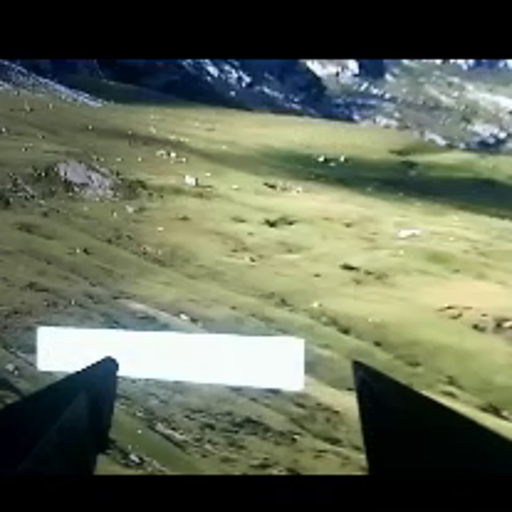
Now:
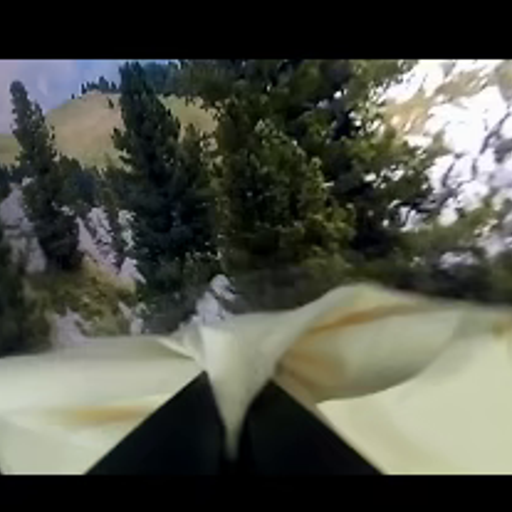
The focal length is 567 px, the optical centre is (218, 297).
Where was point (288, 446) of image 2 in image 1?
on the gripper
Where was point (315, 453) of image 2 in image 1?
on the gripper
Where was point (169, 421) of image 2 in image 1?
on the gripper
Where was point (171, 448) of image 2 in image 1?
on the gripper
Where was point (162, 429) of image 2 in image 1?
on the gripper
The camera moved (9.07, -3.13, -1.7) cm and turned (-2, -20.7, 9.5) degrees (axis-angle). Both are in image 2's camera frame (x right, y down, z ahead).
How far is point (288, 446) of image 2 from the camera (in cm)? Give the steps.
Same point in image 1: it moves with the camera, so can't triangulate
Depth by eye ~ 10.8 cm
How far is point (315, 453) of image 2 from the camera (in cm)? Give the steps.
Same point in image 1: it moves with the camera, so can't triangulate
Depth by eye ~ 10.5 cm
